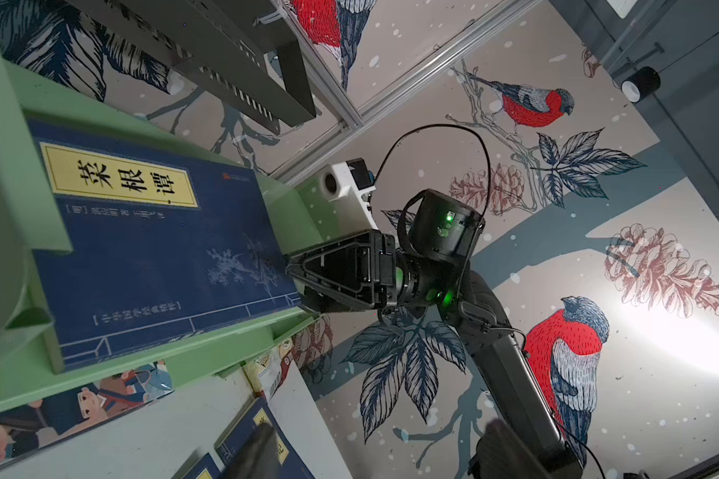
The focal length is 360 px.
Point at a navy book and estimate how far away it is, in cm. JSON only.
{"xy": [173, 269], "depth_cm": 22.8}
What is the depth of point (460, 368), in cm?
83.5
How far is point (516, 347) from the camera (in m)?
0.41
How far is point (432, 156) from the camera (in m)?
0.87
